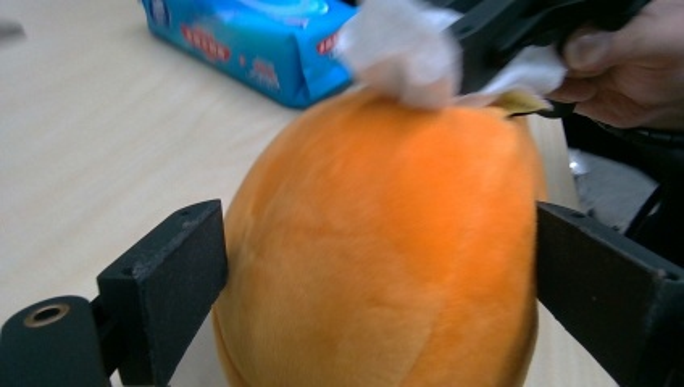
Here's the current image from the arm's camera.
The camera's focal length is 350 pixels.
Euclidean the toy at pixel (379, 258)–the wipe at pixel (399, 49)	5.1cm
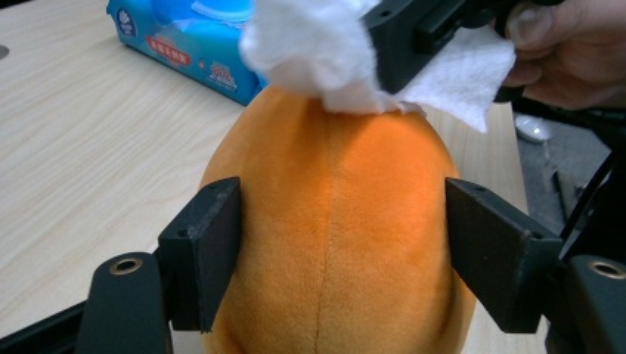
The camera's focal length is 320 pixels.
Euclidean the fruit at pixel (332, 244)–the spot at (397, 31)	5.8cm
